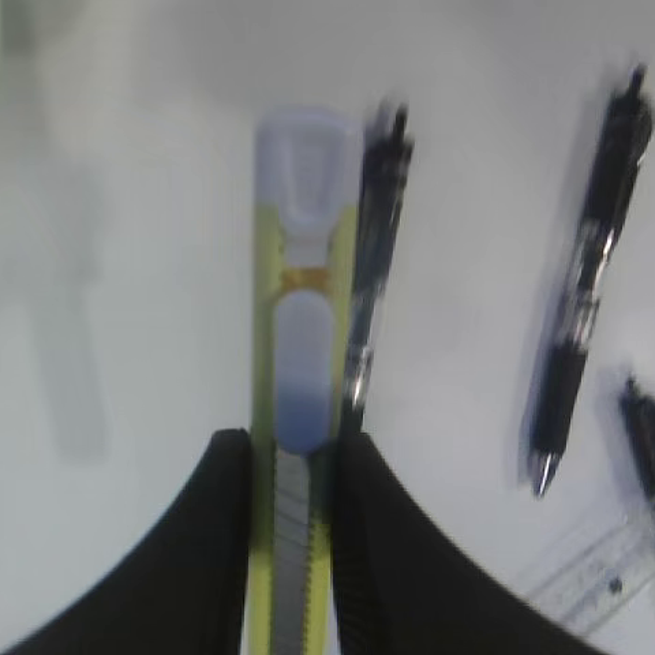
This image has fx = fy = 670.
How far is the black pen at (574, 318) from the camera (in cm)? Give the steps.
Actual size ≈ 15.0 cm
Edges: (532, 476), (643, 69)
Apparent size = √((643 − 532)² + (476 − 69)²) = 422 px
Distance from the camera = focal length × actual size ÷ apparent size = 670 × 15.0 ÷ 422 = 23.8 cm
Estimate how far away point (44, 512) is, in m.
0.22
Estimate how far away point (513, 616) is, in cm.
6.7
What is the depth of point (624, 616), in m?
0.27
